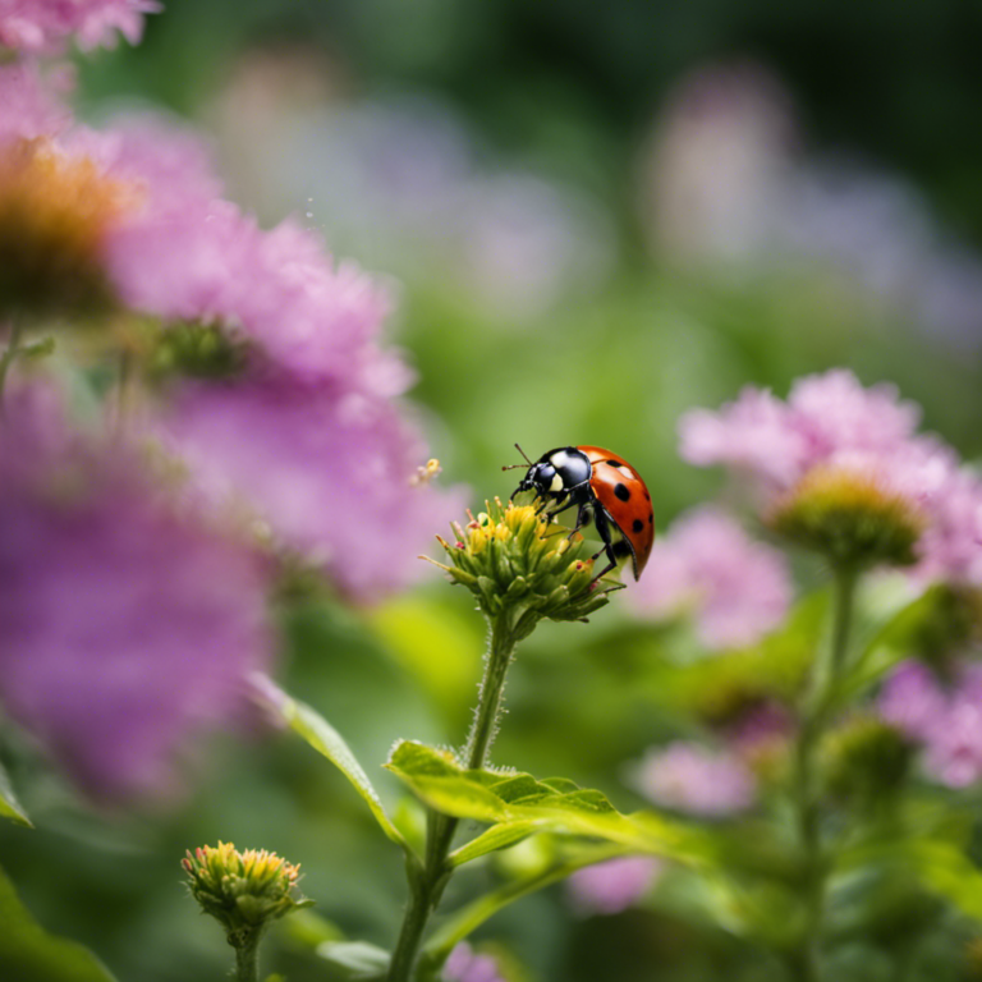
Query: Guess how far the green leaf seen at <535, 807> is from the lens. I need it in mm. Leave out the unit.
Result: 68
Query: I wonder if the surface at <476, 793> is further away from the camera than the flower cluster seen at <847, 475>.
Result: No.
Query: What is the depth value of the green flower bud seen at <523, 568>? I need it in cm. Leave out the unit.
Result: 7.4
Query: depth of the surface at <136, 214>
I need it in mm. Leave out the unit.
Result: 64
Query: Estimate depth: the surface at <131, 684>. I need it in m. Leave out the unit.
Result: 0.054
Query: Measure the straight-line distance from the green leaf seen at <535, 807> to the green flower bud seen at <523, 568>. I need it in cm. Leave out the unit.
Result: 1.1
